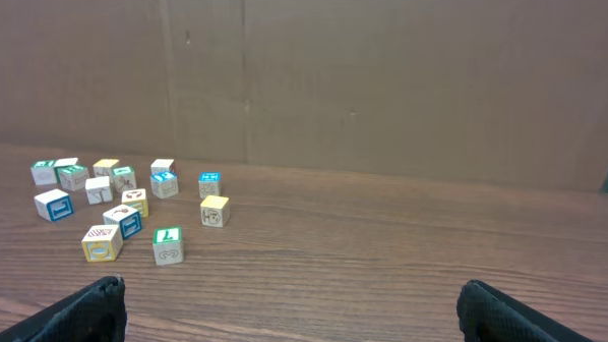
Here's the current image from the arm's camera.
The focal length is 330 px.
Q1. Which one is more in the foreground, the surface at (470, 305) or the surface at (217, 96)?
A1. the surface at (470, 305)

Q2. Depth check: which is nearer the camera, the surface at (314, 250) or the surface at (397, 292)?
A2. the surface at (397, 292)

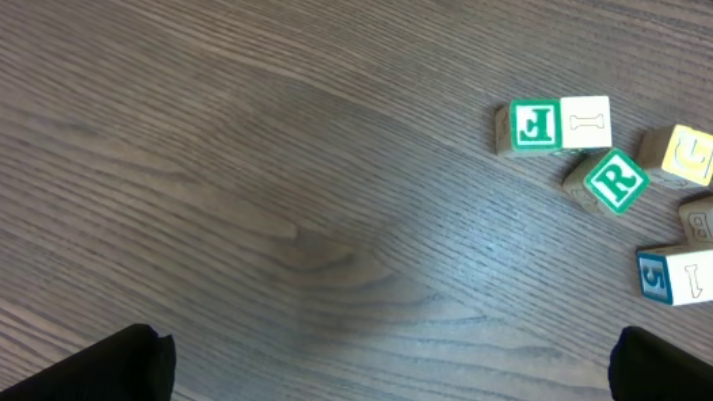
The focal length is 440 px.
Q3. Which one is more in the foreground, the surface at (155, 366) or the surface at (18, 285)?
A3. the surface at (155, 366)

